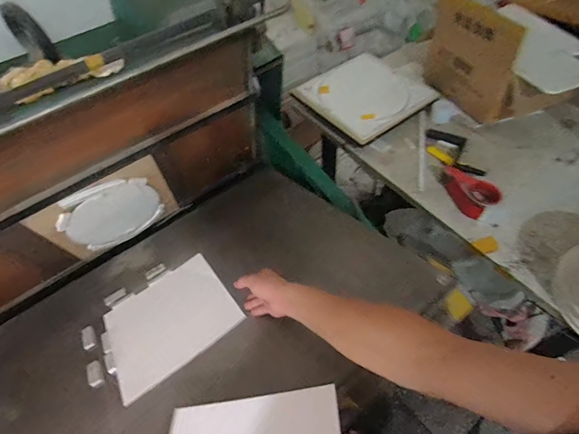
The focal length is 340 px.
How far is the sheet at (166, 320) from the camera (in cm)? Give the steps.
Edges: (121, 399), (243, 311)
Real span ≈ 32.4 cm
Apparent span = sqrt((243 - 121)^2 + (399 - 311)^2) = 150 px
Depth = focal length * real span / apparent span = 340 * 32.4 / 150 = 73.4 cm
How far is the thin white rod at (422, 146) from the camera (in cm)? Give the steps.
Edges: (422, 110), (421, 191)
Real span ≈ 25.6 cm
Apparent span = sqrt((422 - 421)^2 + (191 - 110)^2) = 81 px
Depth = focal length * real span / apparent span = 340 * 25.6 / 81 = 107.5 cm
